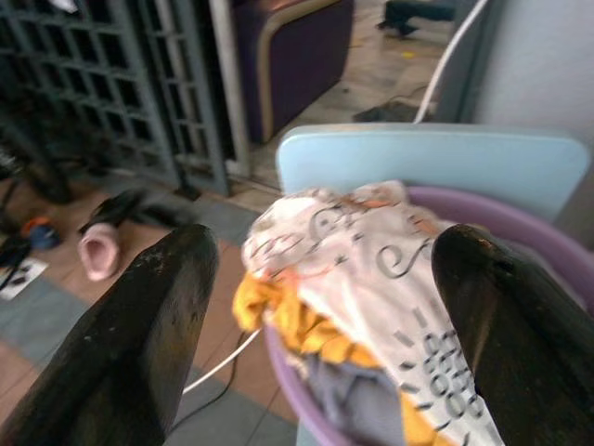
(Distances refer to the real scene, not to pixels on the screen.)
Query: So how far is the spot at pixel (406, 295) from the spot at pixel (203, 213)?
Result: About 103.8 cm, straight-line.
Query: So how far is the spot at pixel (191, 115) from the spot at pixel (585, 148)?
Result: About 100.7 cm, straight-line.
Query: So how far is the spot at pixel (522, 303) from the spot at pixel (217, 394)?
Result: About 89.6 cm, straight-line.
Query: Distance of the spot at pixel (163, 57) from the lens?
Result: Depth: 105.6 cm.
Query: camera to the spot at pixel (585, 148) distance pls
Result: Maybe 42.1 cm.
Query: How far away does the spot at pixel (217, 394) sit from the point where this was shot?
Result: 84.5 cm or so.
